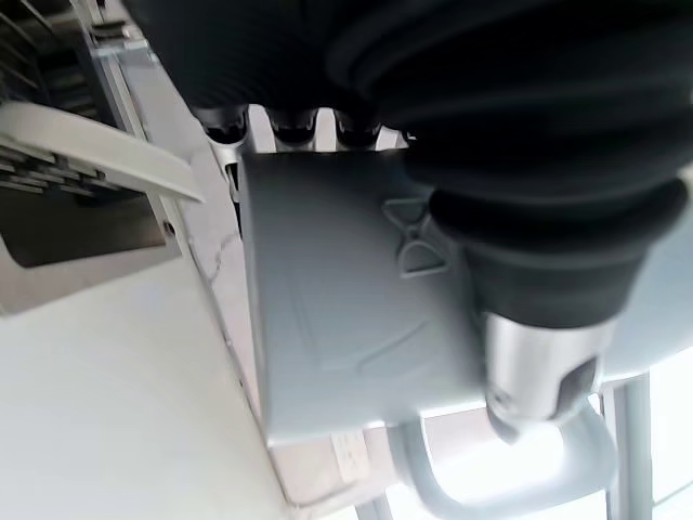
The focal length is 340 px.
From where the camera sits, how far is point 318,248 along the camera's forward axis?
8.1cm

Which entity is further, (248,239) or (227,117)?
(227,117)

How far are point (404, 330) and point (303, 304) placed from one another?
2.5 cm

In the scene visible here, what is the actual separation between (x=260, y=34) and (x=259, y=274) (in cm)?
4.7

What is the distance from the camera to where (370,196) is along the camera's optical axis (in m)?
0.085

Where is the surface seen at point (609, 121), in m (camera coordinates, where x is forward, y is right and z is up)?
(0.041, 0.031, 0.019)

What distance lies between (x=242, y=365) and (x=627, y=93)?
2.502 ft

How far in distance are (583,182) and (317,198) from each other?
56 mm

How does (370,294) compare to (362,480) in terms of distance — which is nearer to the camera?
(370,294)

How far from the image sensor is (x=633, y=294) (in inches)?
3.66

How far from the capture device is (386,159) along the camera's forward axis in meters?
0.090

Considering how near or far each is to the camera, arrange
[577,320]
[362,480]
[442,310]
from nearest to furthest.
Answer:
[577,320]
[442,310]
[362,480]

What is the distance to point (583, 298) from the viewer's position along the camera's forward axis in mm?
59

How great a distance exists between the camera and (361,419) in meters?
0.085

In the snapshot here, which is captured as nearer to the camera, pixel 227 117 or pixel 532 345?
pixel 532 345

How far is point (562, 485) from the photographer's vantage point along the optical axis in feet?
0.303

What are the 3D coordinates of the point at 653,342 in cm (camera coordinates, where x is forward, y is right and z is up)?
(9.7, 8.6, -1.8)

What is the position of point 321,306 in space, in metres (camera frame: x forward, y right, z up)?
(0.079, -0.008, -0.006)

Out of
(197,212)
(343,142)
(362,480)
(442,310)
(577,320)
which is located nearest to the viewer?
(577,320)

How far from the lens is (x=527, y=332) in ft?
0.222

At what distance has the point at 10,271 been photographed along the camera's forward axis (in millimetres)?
191

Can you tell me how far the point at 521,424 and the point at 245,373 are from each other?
0.718 m
